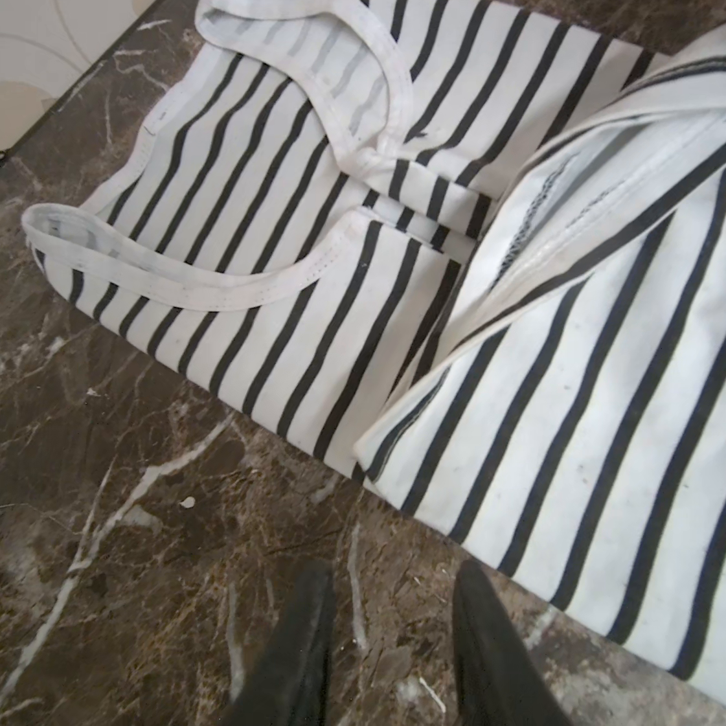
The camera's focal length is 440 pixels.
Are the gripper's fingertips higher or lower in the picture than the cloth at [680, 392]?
lower

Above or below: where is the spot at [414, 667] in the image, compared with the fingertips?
below

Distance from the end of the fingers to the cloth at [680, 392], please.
12.2 centimetres

